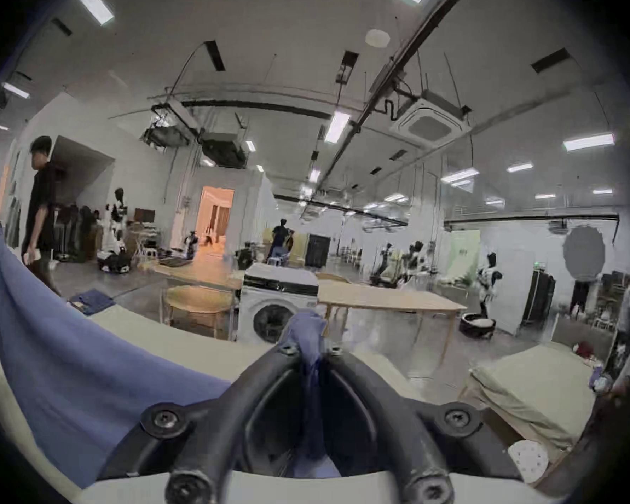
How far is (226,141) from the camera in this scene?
14.181ft

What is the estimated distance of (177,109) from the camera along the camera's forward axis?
2.694 meters

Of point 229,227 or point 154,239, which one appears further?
point 229,227

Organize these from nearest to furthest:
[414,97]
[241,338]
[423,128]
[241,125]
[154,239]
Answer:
[241,338] < [414,97] < [423,128] < [154,239] < [241,125]

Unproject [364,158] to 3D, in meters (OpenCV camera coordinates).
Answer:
(2.178, -4.080, 8.082)

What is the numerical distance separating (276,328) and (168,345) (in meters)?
0.880

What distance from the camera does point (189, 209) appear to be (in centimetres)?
558.1

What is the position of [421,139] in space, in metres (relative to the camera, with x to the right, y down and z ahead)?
(1.853, -1.943, 2.830)

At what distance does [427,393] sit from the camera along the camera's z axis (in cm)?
138.4

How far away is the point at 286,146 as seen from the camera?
7924 millimetres

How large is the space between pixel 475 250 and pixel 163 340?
533.9 cm

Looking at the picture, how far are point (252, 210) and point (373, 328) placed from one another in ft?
16.044

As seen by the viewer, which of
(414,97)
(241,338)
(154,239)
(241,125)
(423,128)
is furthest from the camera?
(241,125)

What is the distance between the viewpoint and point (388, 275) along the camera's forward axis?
21.583ft

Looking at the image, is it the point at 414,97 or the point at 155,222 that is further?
the point at 155,222

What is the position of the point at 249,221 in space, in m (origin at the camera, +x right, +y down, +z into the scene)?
(-2.053, -0.962, 6.018)

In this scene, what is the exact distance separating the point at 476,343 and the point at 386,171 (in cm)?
823.2

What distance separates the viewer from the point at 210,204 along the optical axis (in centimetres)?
624.9

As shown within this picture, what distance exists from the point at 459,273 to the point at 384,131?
16.199ft

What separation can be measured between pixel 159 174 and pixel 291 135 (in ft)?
16.445

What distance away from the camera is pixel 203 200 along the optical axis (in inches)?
228.70

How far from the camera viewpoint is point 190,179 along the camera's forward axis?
17.325ft

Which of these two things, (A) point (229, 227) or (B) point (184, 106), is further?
(A) point (229, 227)
